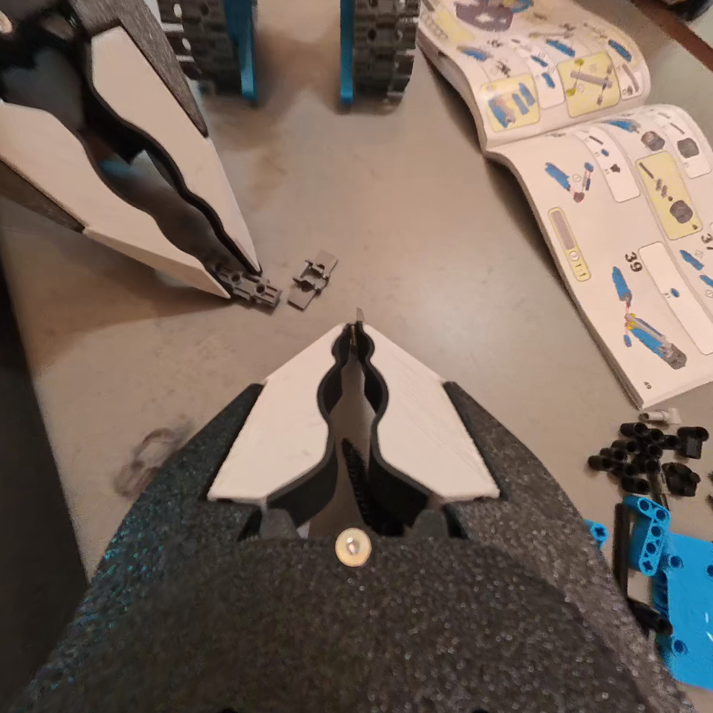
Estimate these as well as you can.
Relative to the camera, is pixel (674, 487) farther off than pixel (553, 204)?
(a) Yes
(b) No
b

For this image, determine the depth of pixel (128, 236).
(a) 2 centimetres
(b) 6 centimetres
(c) 3 centimetres
(d) 13 centimetres
d

What's the depth to pixel (380, 320)?
(a) 10 centimetres
(b) 6 centimetres
(c) 17 centimetres
c

Please tell me the depth of pixel (192, 48) as seen from the camera.
(a) 36 centimetres
(b) 72 centimetres
(c) 141 centimetres
(d) 19 centimetres
d

